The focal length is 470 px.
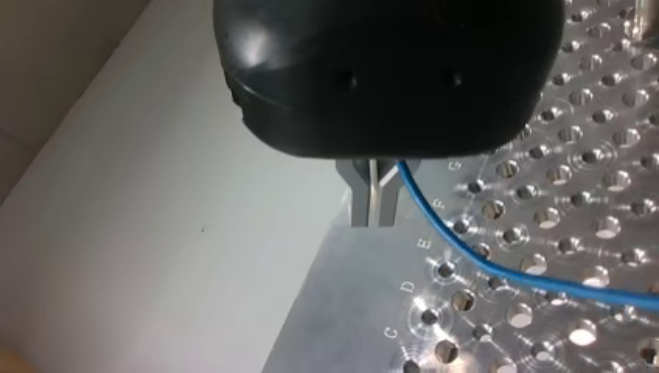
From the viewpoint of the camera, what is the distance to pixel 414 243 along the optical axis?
202 millimetres

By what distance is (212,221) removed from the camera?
51.77 inches

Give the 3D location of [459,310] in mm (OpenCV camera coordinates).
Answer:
(47, 41, 179)

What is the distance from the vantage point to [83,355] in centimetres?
128.4

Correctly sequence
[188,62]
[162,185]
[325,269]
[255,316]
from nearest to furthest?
[325,269]
[255,316]
[162,185]
[188,62]

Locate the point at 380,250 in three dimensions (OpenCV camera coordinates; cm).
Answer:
(2.0, 2.2, 20.8)

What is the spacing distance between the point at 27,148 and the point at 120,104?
462mm

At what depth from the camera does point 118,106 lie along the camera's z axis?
194.7 centimetres

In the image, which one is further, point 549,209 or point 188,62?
point 188,62

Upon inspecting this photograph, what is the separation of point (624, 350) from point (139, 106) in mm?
1970

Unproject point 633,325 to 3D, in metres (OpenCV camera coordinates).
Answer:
(0.096, 0.040, 0.152)

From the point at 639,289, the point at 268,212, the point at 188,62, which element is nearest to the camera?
the point at 639,289

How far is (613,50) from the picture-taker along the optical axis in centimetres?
20.8

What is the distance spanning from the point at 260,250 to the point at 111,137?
1025 millimetres

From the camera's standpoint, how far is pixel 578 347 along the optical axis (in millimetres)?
156

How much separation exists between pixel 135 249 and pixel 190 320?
37.5 cm

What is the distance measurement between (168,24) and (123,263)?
1.236 meters

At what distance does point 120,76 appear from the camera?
2.082 meters

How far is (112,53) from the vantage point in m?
2.249

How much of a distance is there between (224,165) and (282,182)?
0.257 meters

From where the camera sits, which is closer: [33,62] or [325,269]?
[325,269]

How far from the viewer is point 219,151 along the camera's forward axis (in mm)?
1468
